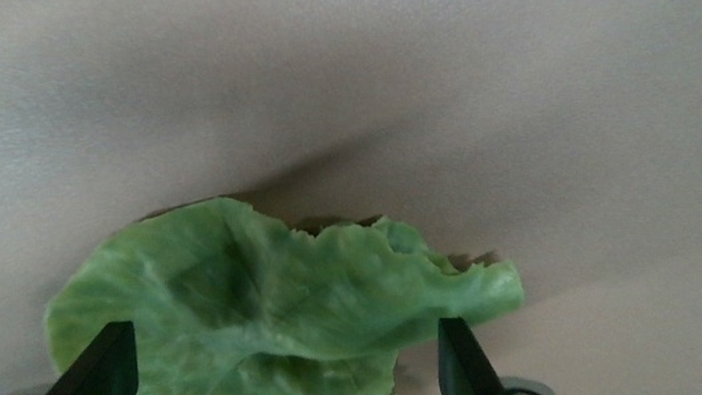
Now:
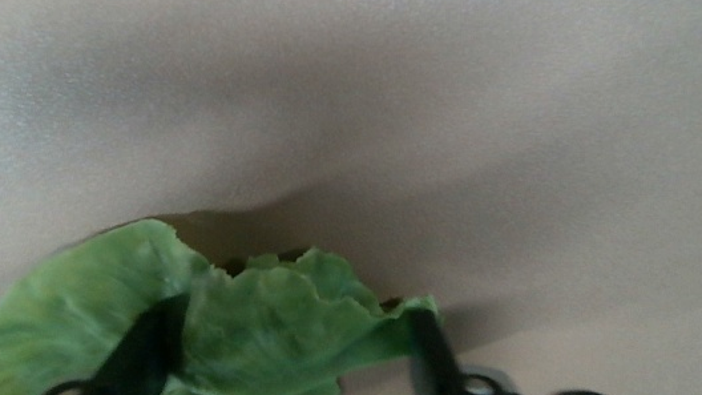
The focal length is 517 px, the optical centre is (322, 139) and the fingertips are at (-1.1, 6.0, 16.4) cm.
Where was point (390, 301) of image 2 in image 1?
[453, 257]
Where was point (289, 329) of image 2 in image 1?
[369, 286]
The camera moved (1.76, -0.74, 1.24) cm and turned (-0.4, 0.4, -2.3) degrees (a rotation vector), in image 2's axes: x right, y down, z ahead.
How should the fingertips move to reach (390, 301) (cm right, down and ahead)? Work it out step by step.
Match in image 1: (453, 257)
Lens distortion: small
Corrected for the turn = (453, 257) rotated by (0.4, -0.4, 2.3) degrees = (444, 258)
Parallax in x = 444 - 390 = 54 px
Pixels from centre = 444 - 322 = 122 px
Depth = (focal length × move right - pixels from centre × move ahead) / parallax = (517 × 1.76 - 122 × 1.24) / 54 = (909.92 - 151.28) / 54 = 758.64 / 54 = 14.0 cm
Right of the camera = (x - centre x) × depth / focal length = (390 - 322) × 14.0 / 517 = 1.8 cm
Down from the camera = (y - centre y) × depth / focal length = (301 - 139) × 14.0 / 517 = 4.4 cm
Offset = (right, down, depth) - fingertips = (1.8, 4.4, 14.0) - (-1.1, 6.0, 16.4) = (2.9, -1.6, -2.4) cm
Between the fingers? maybe
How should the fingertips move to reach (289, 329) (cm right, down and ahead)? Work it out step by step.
Match in image 1: (369, 286)
Lens distortion: small
Corrected for the turn = (369, 286) rotated by (0.4, -0.4, 2.3) degrees = (359, 284)
Parallax in x = 359 - 289 = 70 px
Pixels from centre = 359 - 322 = 37 px
Depth = (focal length × move right - pixels from centre × move ahead) / parallax = (517 × 1.76 - 37 × 1.24) / 70 = (909.92 - 45.88) / 70 = 864.04 / 70 = 12.3 cm
Right of the camera = (x - centre x) × depth / focal length = (289 - 322) × 12.3 / 517 = -0.8 cm
Down from the camera = (y - centre y) × depth / focal length = (329 - 139) × 12.3 / 517 = 4.5 cm
Offset = (right, down, depth) - fingertips = (-0.8, 4.5, 12.3) - (-1.1, 6.0, 16.4) = (0.3, -1.5, -4.1) cm
Between the fingers? no
